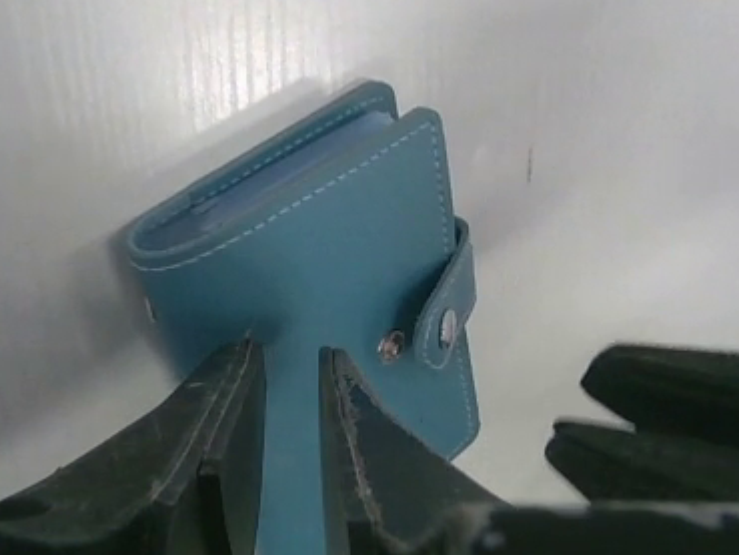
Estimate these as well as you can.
At what distance from the camera does the spot at (245,157) appear? Roughly is fine.
Answer:
Approx. 165 mm
Ranking the spot at (69,21) and the spot at (117,443) by distance from the camera, which comes out farther?
Answer:
The spot at (69,21)
Could you tell me how far apart the spot at (149,469) and the spot at (135,163) really are? Roughly is fine.
Answer:
Approx. 81 mm
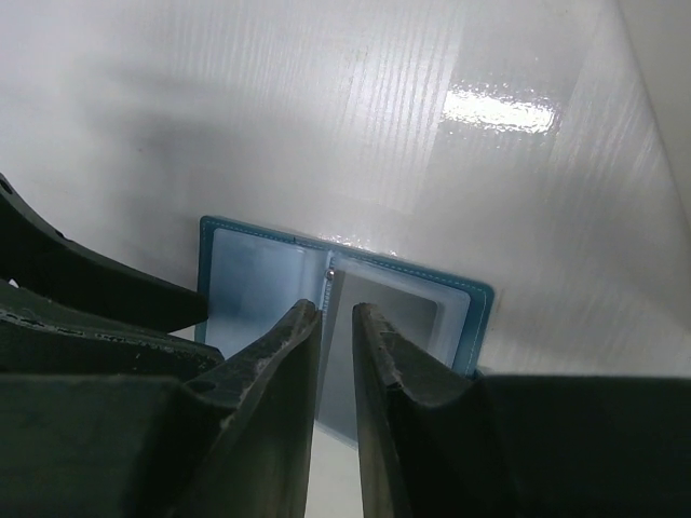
At what distance from the camera does the spot at (490,111) appear? Roughly is fine.
Answer:
Approx. 180 mm
Ranking the spot at (391,503) and the spot at (633,159) by distance from the camera, which comes out farther?
Answer:
The spot at (633,159)
Could you tell me how far apart the spot at (490,111) and the spot at (294,81) really are? Roughly is fine.
Answer:
Approx. 95 mm
